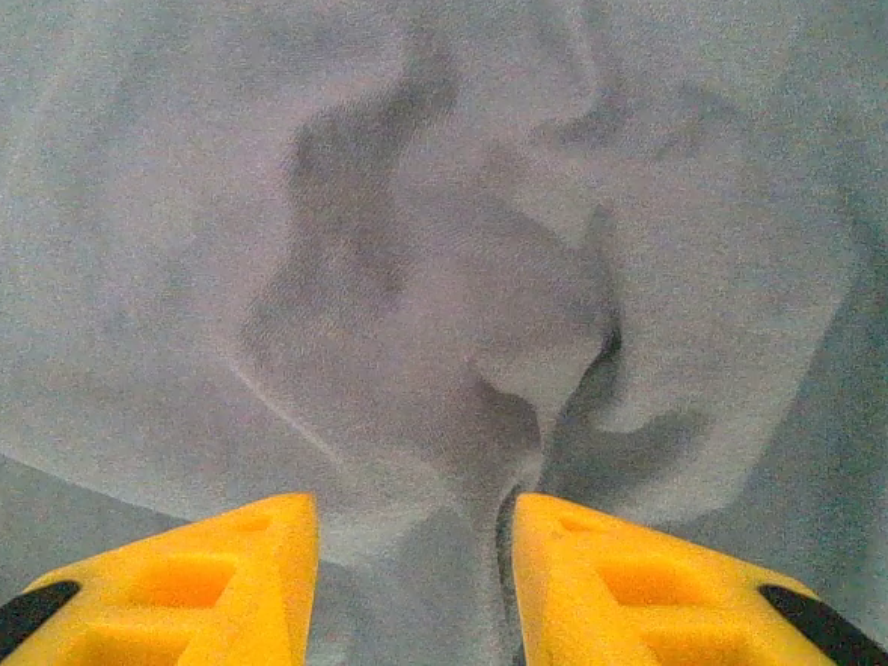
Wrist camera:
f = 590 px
Along the direction of approach, how far does the cloth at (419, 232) lie ahead of the tips (inches)? Reply in plain English. 3.1 inches in the pointing direction.
pointing line of jaws within 2 inches of the cloth
Reply YES or NO. YES
